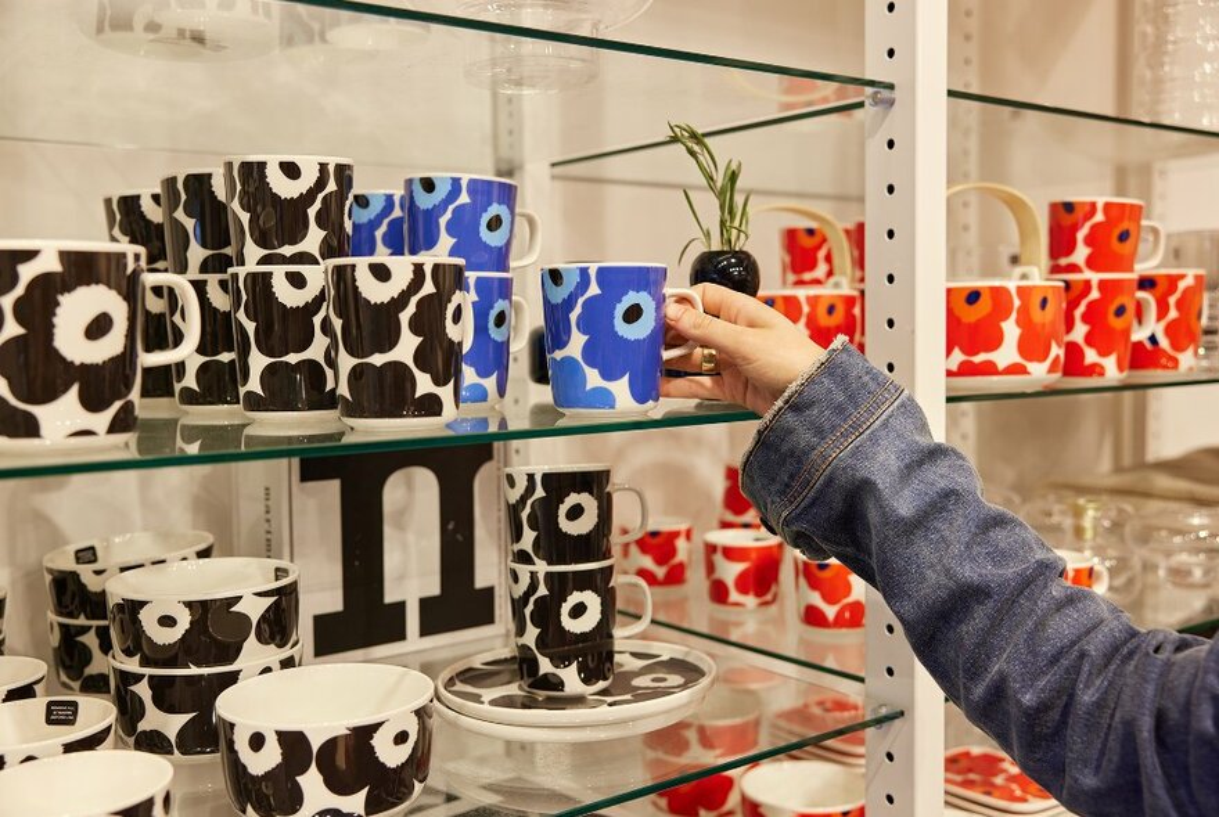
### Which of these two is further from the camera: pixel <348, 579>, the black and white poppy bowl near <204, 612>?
pixel <348, 579>

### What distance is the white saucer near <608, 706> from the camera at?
1258 mm

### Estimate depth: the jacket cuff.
1157 mm

